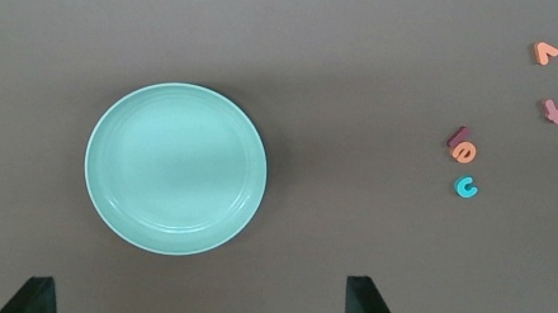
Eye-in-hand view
How big is the sideways gap from the hand to the green plate @ column 174, row 153, and which way? Answer in cm. Return JSON. Positive means right. -> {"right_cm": -5.6}
What is the depth gap between the gripper fingertips and the green plate @ column 174, row 153, along the approach direction only? Answer in cm. Return JSON. -> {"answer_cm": 38.5}
